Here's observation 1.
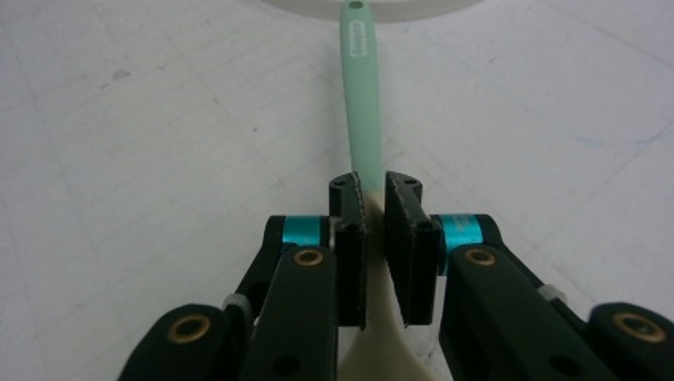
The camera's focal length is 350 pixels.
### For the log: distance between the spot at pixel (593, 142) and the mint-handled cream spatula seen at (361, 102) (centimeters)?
Estimated: 10 cm.

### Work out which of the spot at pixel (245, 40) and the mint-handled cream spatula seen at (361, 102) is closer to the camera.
The mint-handled cream spatula seen at (361, 102), it seems.

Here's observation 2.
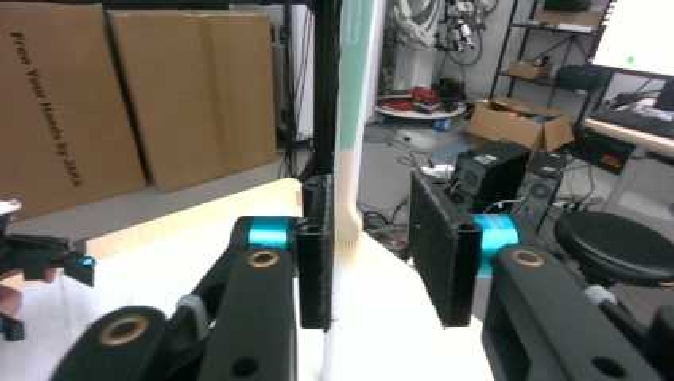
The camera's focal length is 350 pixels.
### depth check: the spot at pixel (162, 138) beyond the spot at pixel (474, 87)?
No.

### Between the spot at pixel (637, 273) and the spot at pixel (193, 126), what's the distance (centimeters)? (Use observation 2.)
About 196 cm.

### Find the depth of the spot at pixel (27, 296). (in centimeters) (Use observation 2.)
The camera is 49 cm from the spot at pixel (27, 296).

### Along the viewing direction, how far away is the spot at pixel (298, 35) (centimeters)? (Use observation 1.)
It's 18 cm away.

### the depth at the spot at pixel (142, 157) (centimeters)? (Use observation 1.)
14 cm from the camera.

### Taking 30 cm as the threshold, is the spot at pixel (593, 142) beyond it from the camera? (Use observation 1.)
No.

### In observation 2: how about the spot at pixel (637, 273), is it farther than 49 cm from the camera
Yes.

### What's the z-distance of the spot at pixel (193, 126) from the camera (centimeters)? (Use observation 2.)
It's roughly 191 cm from the lens.

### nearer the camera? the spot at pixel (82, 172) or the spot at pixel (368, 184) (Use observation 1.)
It looks like the spot at pixel (368, 184) is nearer.

